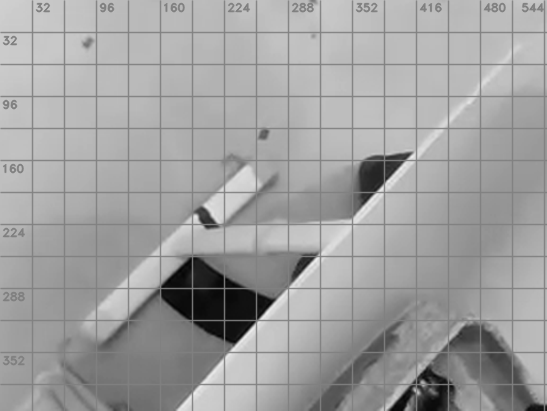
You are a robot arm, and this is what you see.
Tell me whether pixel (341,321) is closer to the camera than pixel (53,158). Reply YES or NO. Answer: YES
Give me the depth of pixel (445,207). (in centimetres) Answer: ~60 cm
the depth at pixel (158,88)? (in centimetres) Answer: ~140 cm
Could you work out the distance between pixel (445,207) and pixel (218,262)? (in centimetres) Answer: ~86 cm
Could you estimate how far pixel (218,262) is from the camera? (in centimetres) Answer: ~142 cm
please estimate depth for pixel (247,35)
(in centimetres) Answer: ~149 cm
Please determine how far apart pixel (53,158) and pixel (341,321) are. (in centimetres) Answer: ~91 cm
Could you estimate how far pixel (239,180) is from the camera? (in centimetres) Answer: ~144 cm
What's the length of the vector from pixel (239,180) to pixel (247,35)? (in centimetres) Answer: ~33 cm
